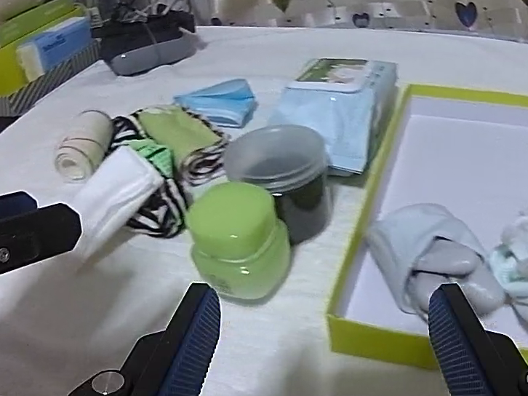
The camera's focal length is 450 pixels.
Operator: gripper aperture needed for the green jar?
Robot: Approx. 5.7 centimeters
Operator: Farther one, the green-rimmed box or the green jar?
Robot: The green-rimmed box
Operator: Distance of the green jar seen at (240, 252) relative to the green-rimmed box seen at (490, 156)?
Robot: Approx. 23.9 centimeters
